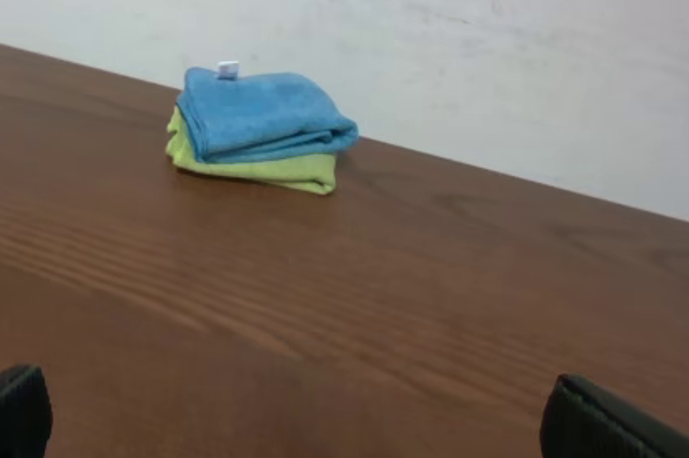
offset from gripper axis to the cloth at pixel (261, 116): Left: 3.0 centimeters, then down: 7.0 centimeters.
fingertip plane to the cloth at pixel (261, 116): 40.3 centimeters.
